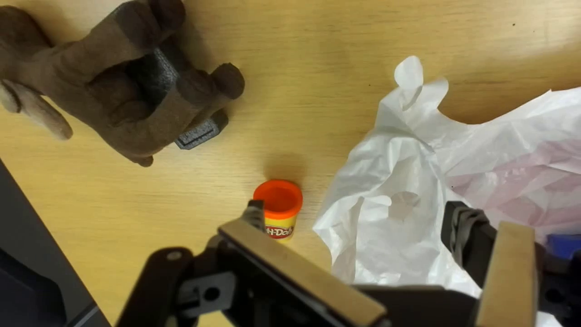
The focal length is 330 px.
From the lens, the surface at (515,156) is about 29 cm away.
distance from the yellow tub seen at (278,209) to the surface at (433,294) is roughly 25 cm
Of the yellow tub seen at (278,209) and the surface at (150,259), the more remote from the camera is the yellow tub seen at (278,209).
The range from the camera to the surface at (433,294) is 9 cm.
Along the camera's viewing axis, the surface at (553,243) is 36 cm out.
